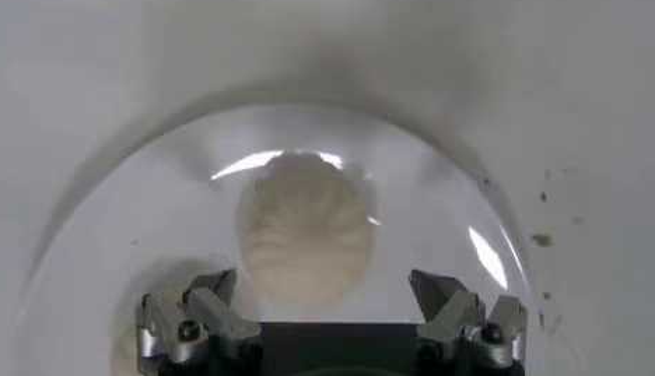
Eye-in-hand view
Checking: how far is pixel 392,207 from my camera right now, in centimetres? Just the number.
30.0
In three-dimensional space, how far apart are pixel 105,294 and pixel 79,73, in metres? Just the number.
0.136
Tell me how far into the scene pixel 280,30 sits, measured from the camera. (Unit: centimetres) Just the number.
29.9
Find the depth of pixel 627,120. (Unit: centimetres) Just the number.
34.6
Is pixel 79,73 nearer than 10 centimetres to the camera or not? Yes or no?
no
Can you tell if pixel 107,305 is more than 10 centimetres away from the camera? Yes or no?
yes
